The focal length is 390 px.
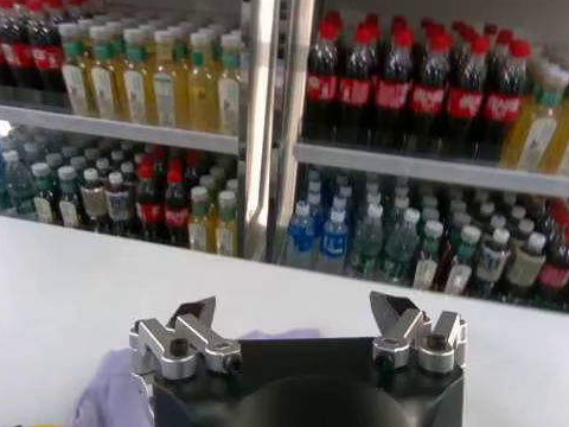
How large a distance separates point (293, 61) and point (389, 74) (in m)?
0.187

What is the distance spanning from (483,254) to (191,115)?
0.707 metres

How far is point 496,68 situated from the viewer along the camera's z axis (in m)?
0.725

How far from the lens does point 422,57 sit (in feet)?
2.478

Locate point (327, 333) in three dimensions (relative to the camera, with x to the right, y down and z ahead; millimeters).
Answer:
(31, 87, 284)

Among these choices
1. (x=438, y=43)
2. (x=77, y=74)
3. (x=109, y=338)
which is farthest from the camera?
(x=77, y=74)

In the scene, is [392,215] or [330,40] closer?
[330,40]

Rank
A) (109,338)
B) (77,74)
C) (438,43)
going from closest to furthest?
(109,338)
(438,43)
(77,74)

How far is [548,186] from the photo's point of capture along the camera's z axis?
0.764 m

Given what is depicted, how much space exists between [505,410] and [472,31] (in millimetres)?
810

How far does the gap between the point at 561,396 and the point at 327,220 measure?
0.686 meters

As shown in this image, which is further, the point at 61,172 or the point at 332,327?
the point at 61,172

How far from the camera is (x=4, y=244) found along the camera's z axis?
13.62 inches

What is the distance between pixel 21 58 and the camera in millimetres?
874

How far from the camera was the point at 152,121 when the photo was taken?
34.82 inches

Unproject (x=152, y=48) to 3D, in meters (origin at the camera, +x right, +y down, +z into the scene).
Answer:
(-0.283, -0.353, 0.843)

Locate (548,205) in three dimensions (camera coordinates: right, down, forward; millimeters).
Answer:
(632, -18, 933)

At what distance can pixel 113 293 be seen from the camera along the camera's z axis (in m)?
0.304

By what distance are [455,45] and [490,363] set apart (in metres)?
0.695

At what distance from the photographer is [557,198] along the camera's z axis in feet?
3.068

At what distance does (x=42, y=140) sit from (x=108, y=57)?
0.417 meters

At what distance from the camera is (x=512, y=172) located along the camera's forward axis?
77.1 cm

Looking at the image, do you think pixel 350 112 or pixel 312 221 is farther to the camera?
pixel 312 221
